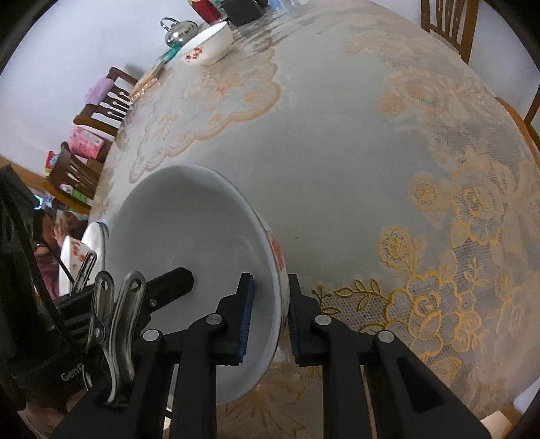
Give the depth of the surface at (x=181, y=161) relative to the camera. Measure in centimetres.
About 24.0 centimetres.
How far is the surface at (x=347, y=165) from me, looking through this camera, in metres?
It's 0.147 metres away.
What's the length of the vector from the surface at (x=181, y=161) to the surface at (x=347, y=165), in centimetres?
Close to 19.9 centimetres.
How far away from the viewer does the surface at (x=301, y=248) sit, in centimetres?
14.6 centimetres, roughly.
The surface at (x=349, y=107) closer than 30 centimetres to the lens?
Yes.
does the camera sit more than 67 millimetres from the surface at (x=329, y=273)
Yes.
